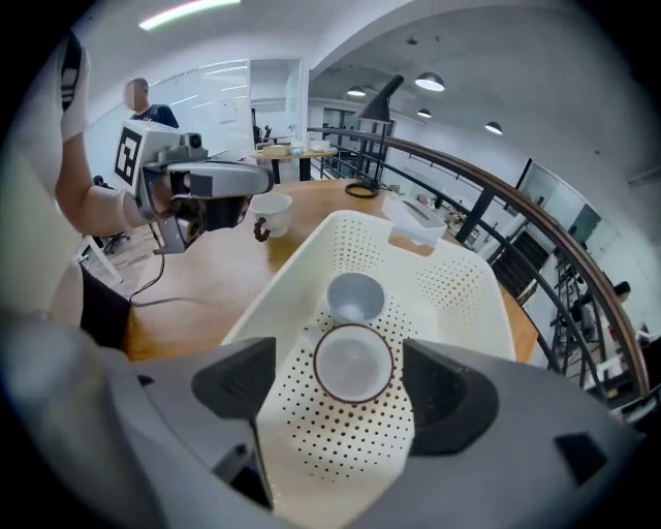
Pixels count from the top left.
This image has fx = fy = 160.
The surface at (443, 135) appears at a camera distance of 3.703m.
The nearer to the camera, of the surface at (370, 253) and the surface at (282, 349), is the surface at (282, 349).
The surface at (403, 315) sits 0.270m from the camera.
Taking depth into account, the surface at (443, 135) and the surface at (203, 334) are 6.750m apart.
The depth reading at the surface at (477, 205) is 0.606m.
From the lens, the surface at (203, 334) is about 0.211m away.
